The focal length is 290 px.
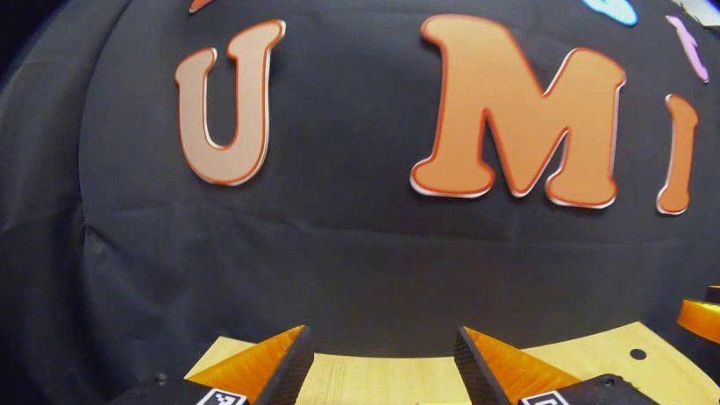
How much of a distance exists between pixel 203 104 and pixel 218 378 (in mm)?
535

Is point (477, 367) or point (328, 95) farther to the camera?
point (328, 95)

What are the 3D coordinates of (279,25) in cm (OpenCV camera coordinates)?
(-15.7, -36.9, 40.3)

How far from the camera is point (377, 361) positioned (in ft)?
1.701

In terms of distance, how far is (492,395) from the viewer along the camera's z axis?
2.76 inches

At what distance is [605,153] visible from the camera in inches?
13.45

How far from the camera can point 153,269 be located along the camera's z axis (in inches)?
20.52

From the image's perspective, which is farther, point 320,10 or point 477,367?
point 320,10

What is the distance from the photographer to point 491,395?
0.071 m

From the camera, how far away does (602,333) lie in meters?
0.473

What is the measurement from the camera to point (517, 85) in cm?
36.8

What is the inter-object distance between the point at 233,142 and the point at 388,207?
30.8 centimetres

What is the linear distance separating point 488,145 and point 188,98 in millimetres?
567

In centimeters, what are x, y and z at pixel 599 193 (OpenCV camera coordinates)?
(42.4, -2.7, 36.5)

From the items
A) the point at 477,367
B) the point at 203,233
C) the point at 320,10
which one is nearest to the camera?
the point at 477,367

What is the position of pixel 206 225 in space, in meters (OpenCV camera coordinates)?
(-0.308, 0.048, 0.498)

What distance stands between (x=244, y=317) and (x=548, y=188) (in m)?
0.675

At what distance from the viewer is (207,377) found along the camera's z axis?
0.079 m

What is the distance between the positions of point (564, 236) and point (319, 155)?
1.543 ft

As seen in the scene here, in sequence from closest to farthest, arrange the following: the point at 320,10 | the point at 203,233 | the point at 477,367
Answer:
the point at 477,367 → the point at 320,10 → the point at 203,233

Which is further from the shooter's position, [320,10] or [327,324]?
[327,324]

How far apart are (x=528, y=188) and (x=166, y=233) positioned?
2.360 feet

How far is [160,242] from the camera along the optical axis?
509 mm
